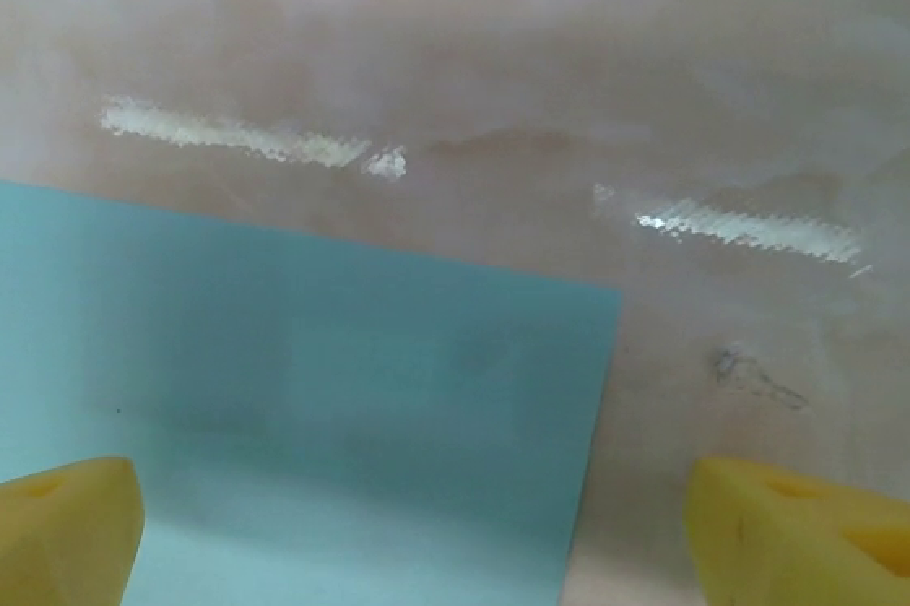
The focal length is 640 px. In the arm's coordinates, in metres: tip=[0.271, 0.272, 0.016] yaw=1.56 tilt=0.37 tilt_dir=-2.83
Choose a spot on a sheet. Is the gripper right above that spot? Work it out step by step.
Sheet: at (298, 403)
Where the gripper would land: (420, 461)
Offset right in the image ≈ -0.019 m
Offset up in the image ≈ 0.009 m
Image right, in the arm's axes = (cos(yaw), sin(yaw)) = (cos(1.56), sin(1.56)) = (0.011, 1.000)
Image up, in the arm's axes = (-sin(yaw), cos(yaw)) = (-1.000, 0.011)
Move = offset right × image right + offset up × image up = -0.019 × (0.011, 1.000) + 0.009 × (-1.000, 0.011) = (-0.009, -0.019) m
New position = tip + move = (0.271, 0.272) + (-0.009, -0.019) = (0.262, 0.253) m
Length of the move = √((-0.009)² + (-0.019)²) = 0.021 m
Lined up (within 0.02 m)? 0.021 ≥ 0.02, so no
